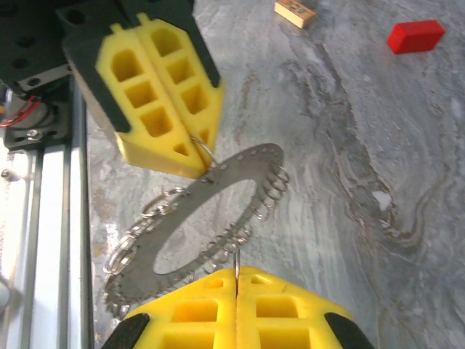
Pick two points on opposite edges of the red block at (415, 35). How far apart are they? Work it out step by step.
Physical size ≈ 3.9 cm
Opposite edges: (414, 22), (417, 51)
Apparent size = √((417 − 414)² + (51 − 22)²) = 29 px
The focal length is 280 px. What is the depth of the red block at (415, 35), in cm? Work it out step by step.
Depth = focal length × physical size / apparent size = 280 × 3.9 / 29 = 37.7 cm
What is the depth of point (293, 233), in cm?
27.3
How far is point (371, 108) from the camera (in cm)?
35.3
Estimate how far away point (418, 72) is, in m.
0.39
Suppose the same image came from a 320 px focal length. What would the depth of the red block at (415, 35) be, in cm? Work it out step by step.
Depth = focal length × physical size / apparent size = 320 × 3.9 / 29 = 43.0 cm
